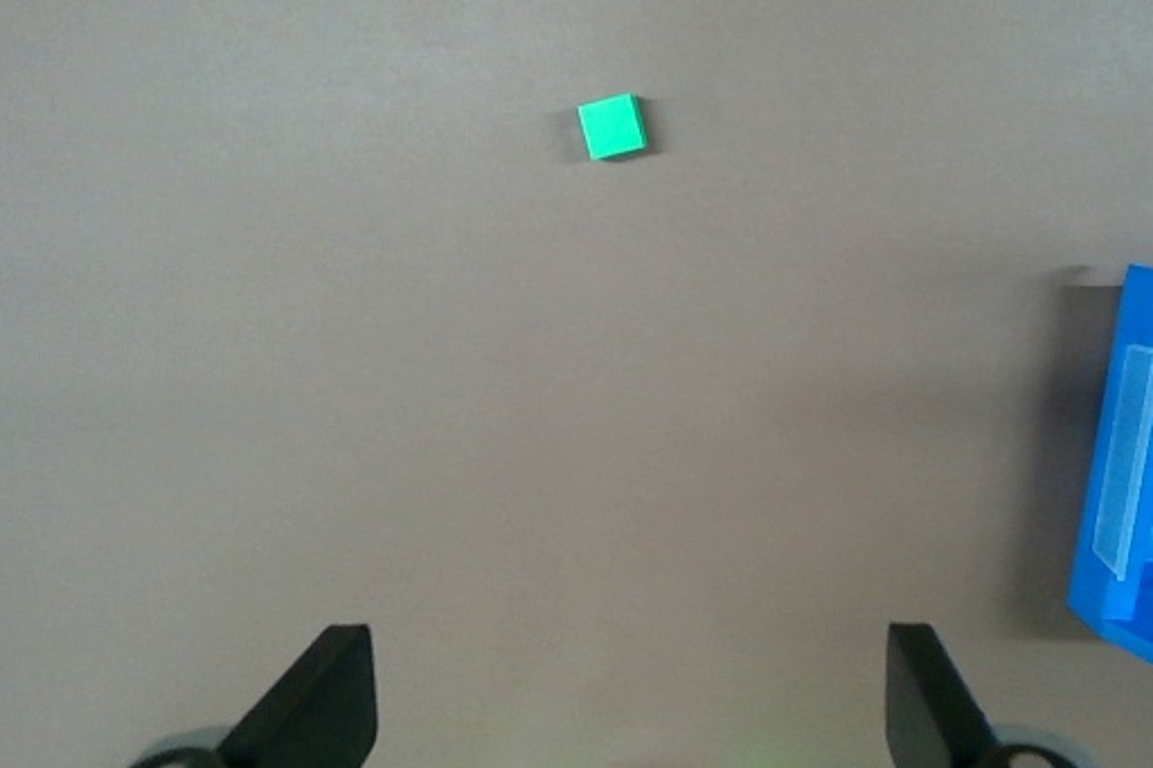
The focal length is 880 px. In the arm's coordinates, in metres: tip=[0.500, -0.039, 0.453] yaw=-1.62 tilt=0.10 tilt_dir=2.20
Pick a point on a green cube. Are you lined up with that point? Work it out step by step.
Green cube: pixel (613, 122)
Going straight down, the gripper lands at: (720, 345)
Error right in the image ≈ -0.063 m
Error up in the image ≈ 0.148 m
Image right, in the arm's axes = (cos(yaw), sin(yaw)) = (cos(-1.62), sin(-1.62)) = (-0.049, -0.999)
Image up, in the arm's axes = (-sin(yaw), cos(yaw)) = (0.999, -0.049)
Move = error right × image right + error up × image up = -0.063 × (-0.049, -0.999) + 0.148 × (0.999, -0.049) = (0.151, 0.056) m
Goal = tip + move = (0.500, -0.039) + (0.151, 0.056) = (0.651, 0.017) m
Distance to move = √(0.151² + 0.056²) = 0.161 m
Lined up (within 0.02 m)? 0.161 ≥ 0.02, so no
